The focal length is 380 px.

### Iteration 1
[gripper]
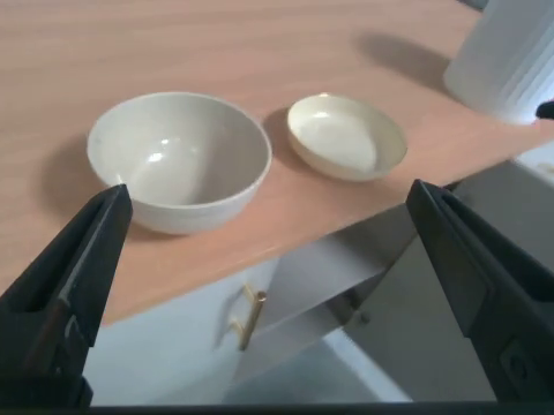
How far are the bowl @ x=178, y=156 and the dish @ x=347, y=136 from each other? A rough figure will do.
around 21 cm

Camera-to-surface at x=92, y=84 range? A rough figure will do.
around 41 cm

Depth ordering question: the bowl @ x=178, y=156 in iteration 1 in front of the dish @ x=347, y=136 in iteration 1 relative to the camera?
yes

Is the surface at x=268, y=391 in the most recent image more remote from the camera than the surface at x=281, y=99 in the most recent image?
yes


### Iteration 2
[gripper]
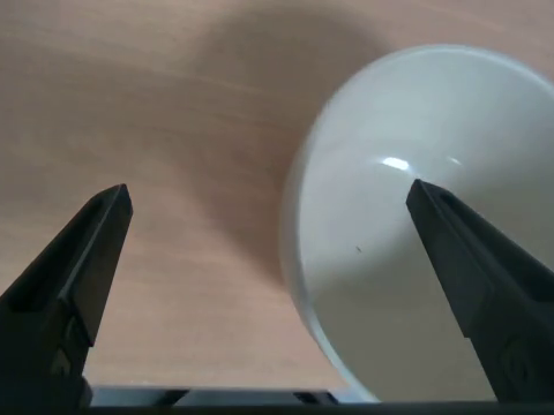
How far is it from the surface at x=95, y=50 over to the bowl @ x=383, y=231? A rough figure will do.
around 18 cm

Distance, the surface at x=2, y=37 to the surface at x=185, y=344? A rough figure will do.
around 17 cm

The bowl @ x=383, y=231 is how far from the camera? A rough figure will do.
around 21 cm

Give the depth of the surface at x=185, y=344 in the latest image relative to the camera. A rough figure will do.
around 19 cm


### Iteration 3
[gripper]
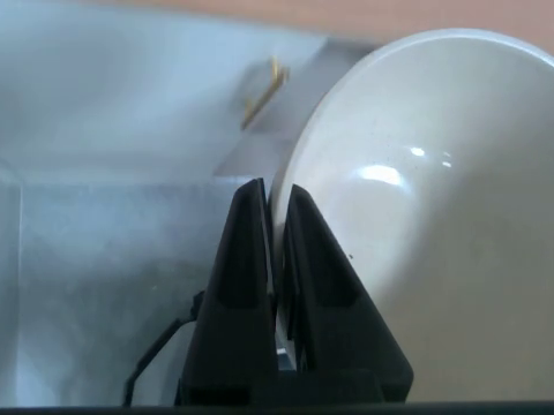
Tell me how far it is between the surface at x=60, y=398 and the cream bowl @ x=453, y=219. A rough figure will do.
around 97 cm

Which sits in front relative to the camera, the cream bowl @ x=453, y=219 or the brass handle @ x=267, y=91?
the cream bowl

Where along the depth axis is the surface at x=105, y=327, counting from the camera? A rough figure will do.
around 85 cm

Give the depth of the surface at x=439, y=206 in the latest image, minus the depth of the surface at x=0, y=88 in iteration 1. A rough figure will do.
-19 cm

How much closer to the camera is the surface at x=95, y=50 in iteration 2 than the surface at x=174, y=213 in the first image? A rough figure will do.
9 cm

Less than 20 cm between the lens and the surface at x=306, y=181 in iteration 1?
no

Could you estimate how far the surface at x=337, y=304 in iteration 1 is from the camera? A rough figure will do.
around 103 cm

